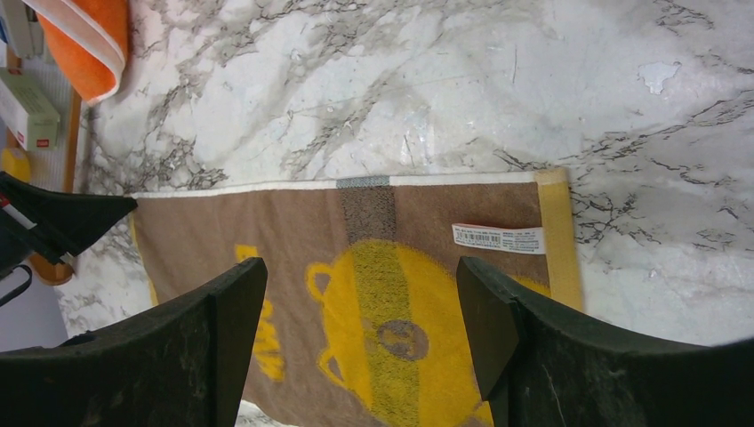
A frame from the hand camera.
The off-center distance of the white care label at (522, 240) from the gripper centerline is 3.7 in to the right.
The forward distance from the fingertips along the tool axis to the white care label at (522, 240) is 2.2 in.
